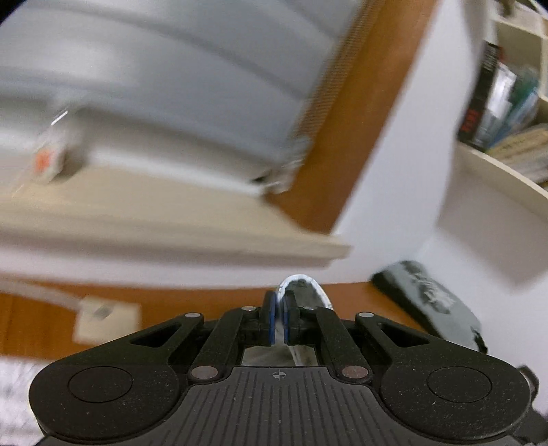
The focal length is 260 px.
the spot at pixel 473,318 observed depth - 59 centimetres
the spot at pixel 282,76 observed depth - 31 centimetres
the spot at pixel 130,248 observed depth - 25 centimetres
